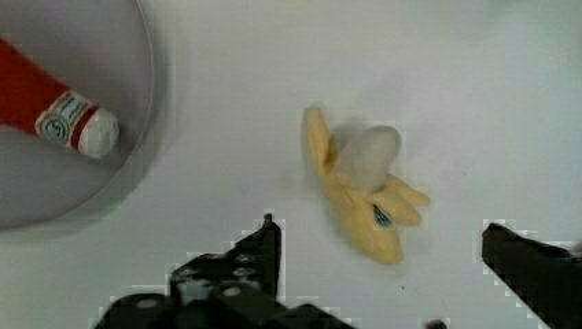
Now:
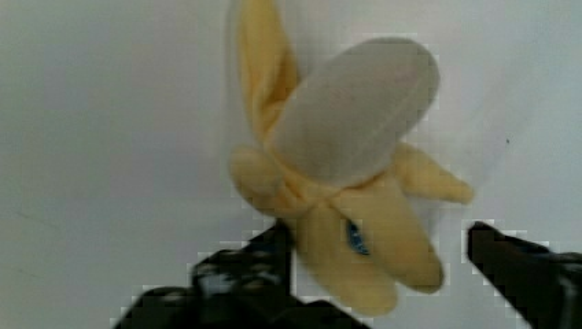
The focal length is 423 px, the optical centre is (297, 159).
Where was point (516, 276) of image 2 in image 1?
on the gripper
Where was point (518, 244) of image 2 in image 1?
on the gripper
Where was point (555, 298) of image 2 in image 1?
on the gripper
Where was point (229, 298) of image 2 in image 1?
on the gripper
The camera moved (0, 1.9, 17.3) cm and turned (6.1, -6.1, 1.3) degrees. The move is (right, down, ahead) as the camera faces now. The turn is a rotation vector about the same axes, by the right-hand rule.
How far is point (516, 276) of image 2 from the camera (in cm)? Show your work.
Same point in image 1: it moves with the camera, so can't triangulate
Depth ≈ 13.7 cm
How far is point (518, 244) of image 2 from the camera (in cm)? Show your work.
Same point in image 1: it moves with the camera, so can't triangulate
Depth ≈ 14.1 cm
